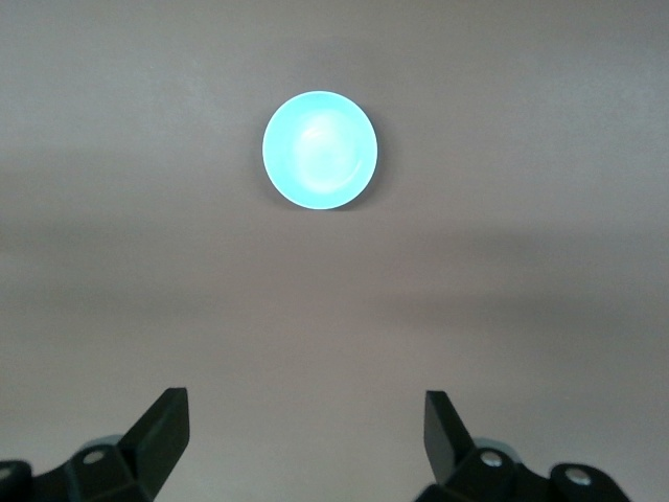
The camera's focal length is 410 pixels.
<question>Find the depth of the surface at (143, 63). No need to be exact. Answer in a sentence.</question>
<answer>The distance between the lens and the surface at (143, 63) is 45 centimetres.</answer>
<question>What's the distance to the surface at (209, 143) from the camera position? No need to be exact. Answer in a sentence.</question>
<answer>From the lens, the surface at (209, 143) is about 47 centimetres away.</answer>
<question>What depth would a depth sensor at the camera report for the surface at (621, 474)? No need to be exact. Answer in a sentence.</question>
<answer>From the lens, the surface at (621, 474) is about 54 centimetres away.</answer>
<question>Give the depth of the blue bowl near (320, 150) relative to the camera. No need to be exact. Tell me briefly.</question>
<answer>The depth at the blue bowl near (320, 150) is 46 centimetres.</answer>
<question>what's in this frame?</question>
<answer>A round, light turquoise bowl or dish sits on a plain grey surface, with two black gripper fingers at the bottom edge.</answer>
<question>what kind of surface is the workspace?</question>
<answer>a plain, smooth grey surface</answer>
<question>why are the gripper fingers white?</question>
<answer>They aren't white, they're black.</answer>
